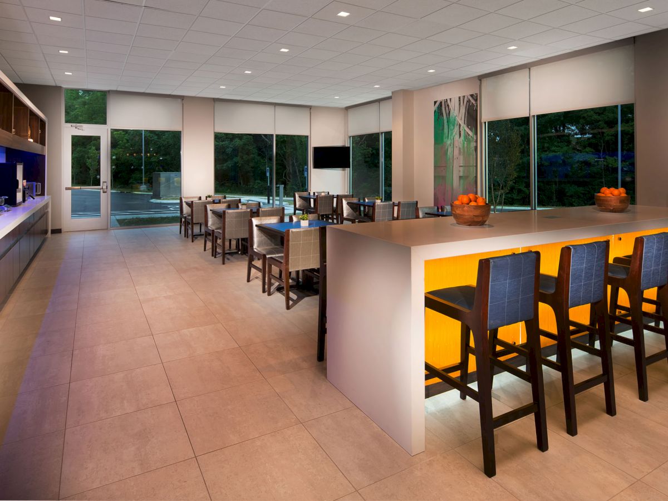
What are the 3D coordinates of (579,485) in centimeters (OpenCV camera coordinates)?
(114, 109, 211)

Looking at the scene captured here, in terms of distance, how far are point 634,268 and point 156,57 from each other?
8044 millimetres

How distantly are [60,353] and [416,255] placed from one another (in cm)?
309

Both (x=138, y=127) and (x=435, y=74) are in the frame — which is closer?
(x=435, y=74)

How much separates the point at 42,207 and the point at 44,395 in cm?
710

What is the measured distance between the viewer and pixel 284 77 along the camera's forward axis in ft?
32.0

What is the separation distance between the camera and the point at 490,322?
2.26 meters

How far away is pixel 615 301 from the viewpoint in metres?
3.62

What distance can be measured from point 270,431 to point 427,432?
885 mm

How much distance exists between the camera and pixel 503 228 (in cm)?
302

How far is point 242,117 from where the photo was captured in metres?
13.2

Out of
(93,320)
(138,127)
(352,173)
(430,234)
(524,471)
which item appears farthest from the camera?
(352,173)

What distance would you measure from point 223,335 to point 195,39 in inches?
199

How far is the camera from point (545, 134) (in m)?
8.57

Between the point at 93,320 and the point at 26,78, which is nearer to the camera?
the point at 93,320

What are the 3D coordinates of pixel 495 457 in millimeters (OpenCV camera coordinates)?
(830, 1062, 2322)

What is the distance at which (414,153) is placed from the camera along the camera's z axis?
38.3ft

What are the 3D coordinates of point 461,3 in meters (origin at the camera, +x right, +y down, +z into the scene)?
(1.56, -3.01, 5.51)

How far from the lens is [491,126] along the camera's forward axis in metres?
9.59

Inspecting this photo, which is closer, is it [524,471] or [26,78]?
[524,471]

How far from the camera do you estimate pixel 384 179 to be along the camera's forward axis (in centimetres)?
1339

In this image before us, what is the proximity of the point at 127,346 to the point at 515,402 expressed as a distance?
10.1ft

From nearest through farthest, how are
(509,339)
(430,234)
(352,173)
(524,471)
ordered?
(524,471) → (430,234) → (509,339) → (352,173)
